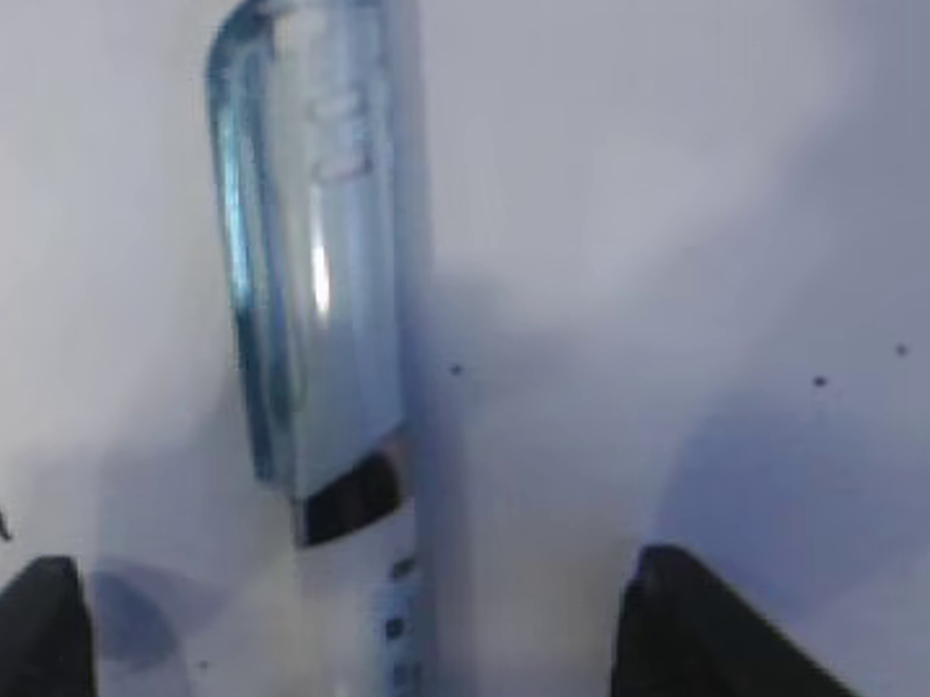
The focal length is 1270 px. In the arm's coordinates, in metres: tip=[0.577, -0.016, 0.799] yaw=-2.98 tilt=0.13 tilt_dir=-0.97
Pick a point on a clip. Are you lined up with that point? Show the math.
Clip: at (252, 319)
Where the gripper would land: (345, 589)
Offset right in the image ≈ -0.009 m
Offset up in the image ≈ 0.027 m
Image right, in the arm's axes = (cos(yaw), sin(yaw)) = (cos(-2.98), sin(-2.98)) = (-0.987, -0.161)
Image up, in the arm's axes = (-sin(yaw), cos(yaw)) = (0.161, -0.987)
Move = offset right × image right + offset up × image up = -0.009 × (-0.987, -0.161) + 0.027 × (0.161, -0.987) = (0.013, -0.025) m
Target = tip + move = (0.577, -0.016) + (0.013, -0.025) = (0.590, -0.041) m
Distance to move = √(0.013² + (-0.025)²) = 0.028 m
Lined up (within 0.02 m)? 0.028 ≥ 0.02, so no
